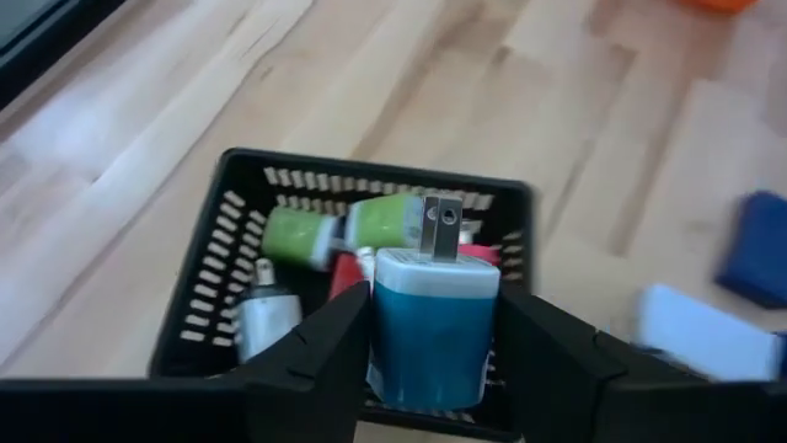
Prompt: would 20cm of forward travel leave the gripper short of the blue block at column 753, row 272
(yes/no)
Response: No.

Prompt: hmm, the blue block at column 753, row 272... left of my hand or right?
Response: Right.

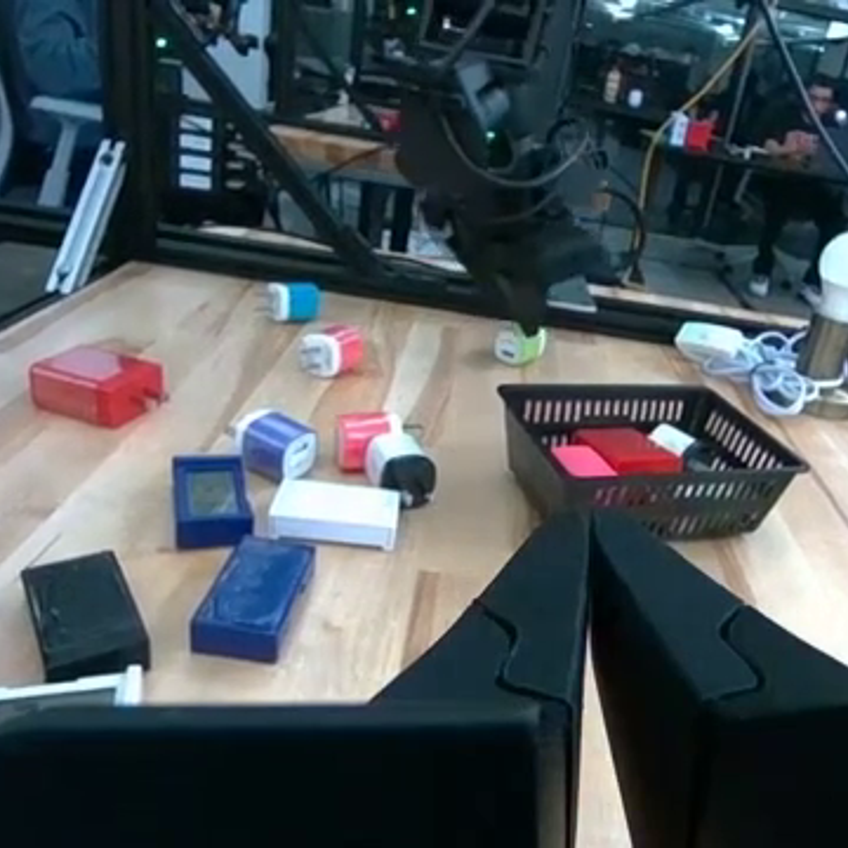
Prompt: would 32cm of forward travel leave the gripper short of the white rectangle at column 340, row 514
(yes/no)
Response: No.

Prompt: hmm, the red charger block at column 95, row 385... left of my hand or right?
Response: Left.

